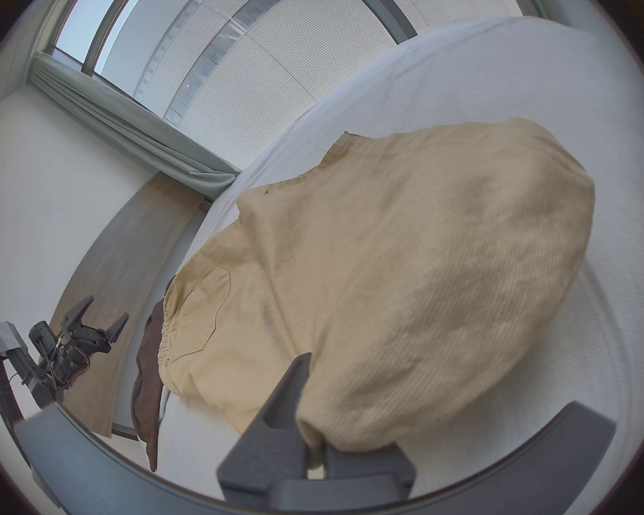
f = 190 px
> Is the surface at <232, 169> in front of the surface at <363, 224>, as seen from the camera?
No
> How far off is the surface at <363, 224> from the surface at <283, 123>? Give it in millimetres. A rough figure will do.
Approx. 1226 millimetres
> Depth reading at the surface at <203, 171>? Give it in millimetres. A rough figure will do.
Approx. 1009 millimetres
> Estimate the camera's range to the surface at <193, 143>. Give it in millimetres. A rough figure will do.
Approx. 887 millimetres
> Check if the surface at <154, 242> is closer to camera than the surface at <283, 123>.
Yes
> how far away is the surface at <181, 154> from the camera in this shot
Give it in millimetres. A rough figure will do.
Approx. 893 millimetres
